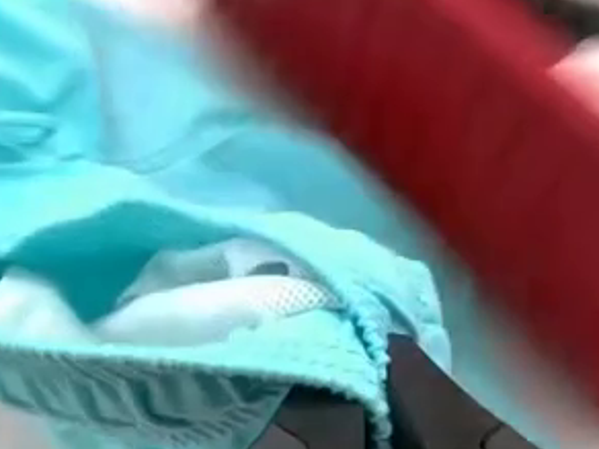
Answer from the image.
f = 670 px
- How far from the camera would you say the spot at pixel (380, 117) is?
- 0.465 m, roughly.
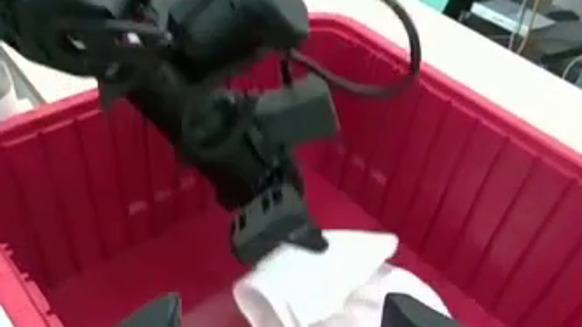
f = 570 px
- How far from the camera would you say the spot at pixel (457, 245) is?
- 0.595 m, roughly.
